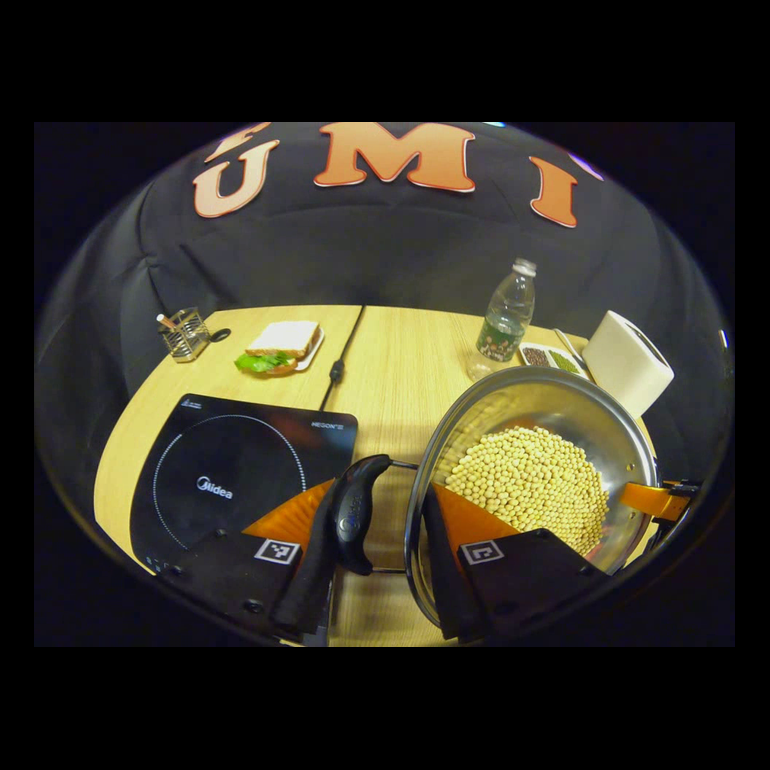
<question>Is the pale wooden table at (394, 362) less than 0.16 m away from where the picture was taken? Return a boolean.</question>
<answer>false</answer>
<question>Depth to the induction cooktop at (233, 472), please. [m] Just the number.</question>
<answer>0.174</answer>
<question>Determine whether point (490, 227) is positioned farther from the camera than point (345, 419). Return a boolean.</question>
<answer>true</answer>
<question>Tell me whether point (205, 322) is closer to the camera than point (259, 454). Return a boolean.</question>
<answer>false</answer>
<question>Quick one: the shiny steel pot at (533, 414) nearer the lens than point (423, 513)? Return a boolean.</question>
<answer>false</answer>
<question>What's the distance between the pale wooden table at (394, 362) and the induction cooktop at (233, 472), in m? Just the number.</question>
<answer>0.290</answer>
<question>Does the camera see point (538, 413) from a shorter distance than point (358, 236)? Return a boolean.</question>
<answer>true</answer>
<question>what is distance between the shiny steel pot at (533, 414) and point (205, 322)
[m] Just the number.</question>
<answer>0.740</answer>
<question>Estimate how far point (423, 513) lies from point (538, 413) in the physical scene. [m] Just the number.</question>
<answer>0.166</answer>
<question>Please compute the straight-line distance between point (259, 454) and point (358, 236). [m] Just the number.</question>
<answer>0.503</answer>
